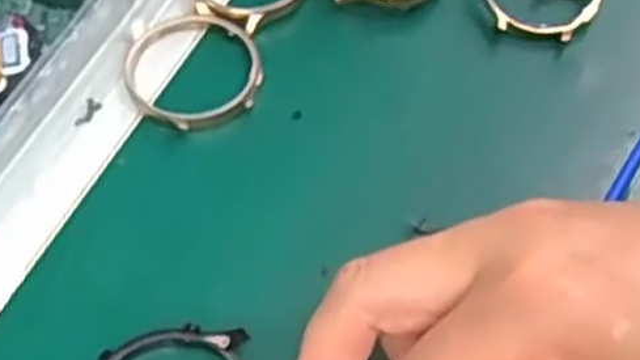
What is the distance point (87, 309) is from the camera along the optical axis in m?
0.293

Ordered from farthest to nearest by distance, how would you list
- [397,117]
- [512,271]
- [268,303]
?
[397,117], [268,303], [512,271]

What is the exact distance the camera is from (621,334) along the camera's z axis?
0.203m

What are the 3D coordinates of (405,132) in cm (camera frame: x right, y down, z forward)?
(2.9, -1.6, 33.1)

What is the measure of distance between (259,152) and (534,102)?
9.7cm

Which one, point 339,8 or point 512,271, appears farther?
point 339,8

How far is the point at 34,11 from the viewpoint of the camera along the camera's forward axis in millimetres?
353

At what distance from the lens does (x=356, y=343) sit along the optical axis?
238 mm

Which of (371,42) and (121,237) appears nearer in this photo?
(121,237)

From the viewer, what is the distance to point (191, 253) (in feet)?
1.000

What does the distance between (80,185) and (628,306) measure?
7.22 inches

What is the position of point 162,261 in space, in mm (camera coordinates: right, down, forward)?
(-48, 25, 303)

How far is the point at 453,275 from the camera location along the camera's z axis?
0.228 meters

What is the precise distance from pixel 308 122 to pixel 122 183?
0.065 meters

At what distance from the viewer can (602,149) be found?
32.0cm

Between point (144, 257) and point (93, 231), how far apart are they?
1.9 centimetres

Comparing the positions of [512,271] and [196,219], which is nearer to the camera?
[512,271]

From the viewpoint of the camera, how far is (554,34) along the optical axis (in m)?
0.341

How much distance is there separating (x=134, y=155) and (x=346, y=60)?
0.080 metres

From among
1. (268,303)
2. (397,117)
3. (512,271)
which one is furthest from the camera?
(397,117)

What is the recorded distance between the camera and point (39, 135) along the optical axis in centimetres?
32.6

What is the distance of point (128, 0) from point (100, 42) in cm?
2.4

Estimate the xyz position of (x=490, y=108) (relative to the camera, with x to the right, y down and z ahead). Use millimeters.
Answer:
(59, -25, 333)
